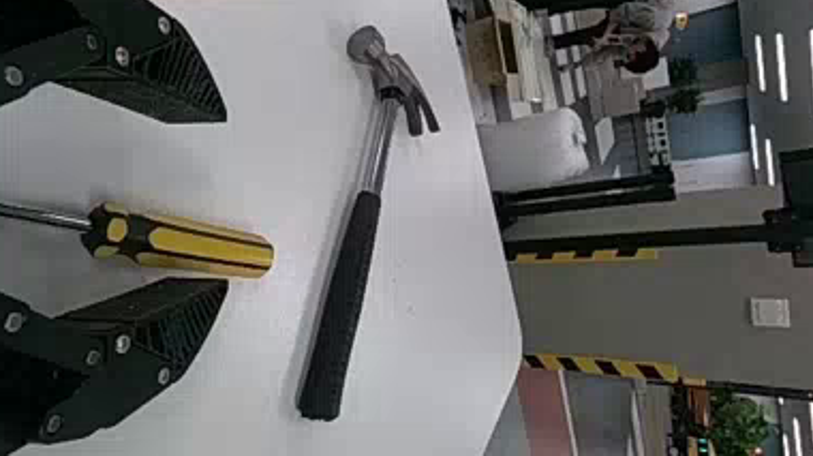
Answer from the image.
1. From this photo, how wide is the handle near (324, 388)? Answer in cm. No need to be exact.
My estimate is 2 cm.
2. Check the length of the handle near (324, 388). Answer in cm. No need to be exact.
Somewhere around 13 cm.
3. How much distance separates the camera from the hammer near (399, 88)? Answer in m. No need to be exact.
Somewhere near 0.34 m.
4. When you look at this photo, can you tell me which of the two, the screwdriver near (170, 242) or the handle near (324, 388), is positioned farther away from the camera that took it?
The handle, by depth.
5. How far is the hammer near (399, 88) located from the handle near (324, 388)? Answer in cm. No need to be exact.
They're about 21 cm apart.
